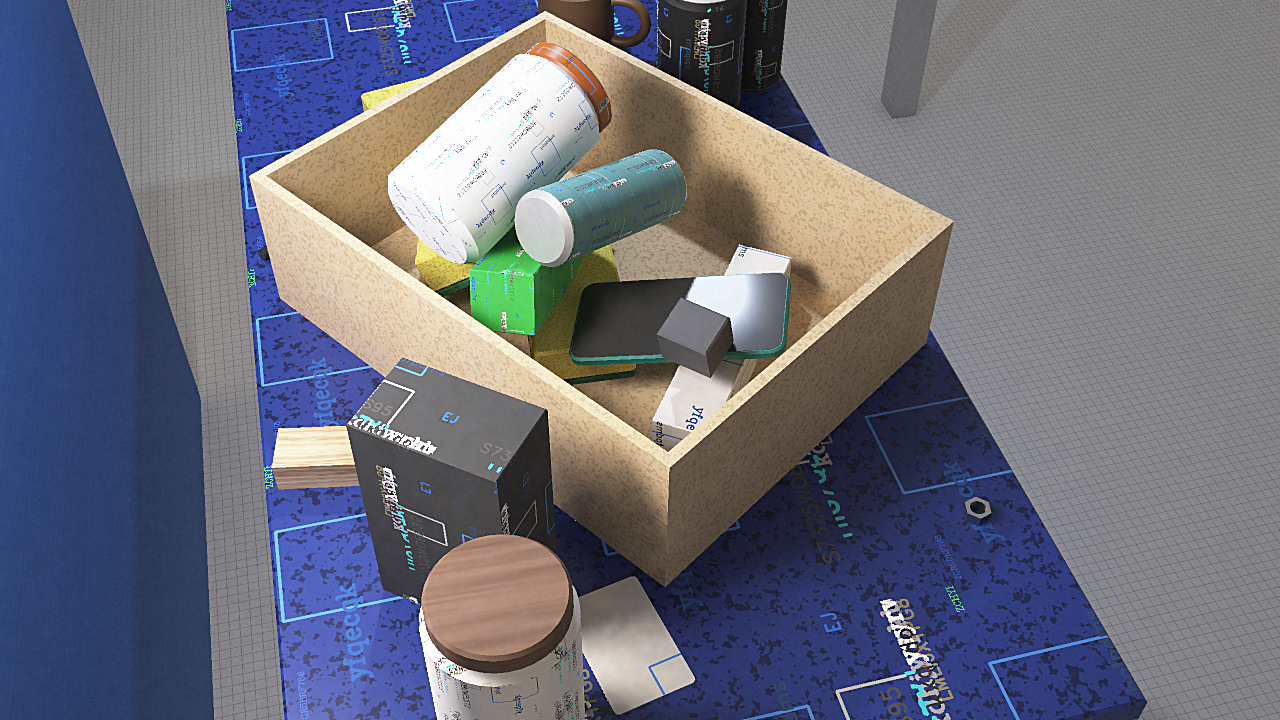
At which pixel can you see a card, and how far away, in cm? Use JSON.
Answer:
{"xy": [629, 646], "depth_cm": 82.9}

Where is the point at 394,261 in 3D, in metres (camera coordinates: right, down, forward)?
(-0.196, -0.079, 1.072)

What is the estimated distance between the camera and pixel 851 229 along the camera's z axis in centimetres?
99.3

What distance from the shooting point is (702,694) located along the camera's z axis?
807 mm

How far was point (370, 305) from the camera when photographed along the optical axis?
93.6cm

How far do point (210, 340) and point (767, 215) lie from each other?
144.7cm

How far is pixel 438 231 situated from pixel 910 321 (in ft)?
1.121

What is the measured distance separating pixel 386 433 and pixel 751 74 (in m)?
0.623

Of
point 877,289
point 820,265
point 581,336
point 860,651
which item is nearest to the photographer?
point 860,651

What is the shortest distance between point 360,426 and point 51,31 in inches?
39.82

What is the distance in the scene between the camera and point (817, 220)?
1.013m

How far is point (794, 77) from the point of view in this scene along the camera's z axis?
2.789 m

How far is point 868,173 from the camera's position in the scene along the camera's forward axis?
256.7 cm

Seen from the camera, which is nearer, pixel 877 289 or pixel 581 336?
pixel 877 289

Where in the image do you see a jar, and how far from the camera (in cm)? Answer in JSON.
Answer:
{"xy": [503, 633], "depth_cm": 65.9}

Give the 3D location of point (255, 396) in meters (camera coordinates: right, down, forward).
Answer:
(-0.618, 0.059, 2.152)

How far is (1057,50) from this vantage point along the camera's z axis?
112.88 inches

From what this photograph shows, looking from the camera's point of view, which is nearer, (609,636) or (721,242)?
(609,636)

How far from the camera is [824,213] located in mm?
1003
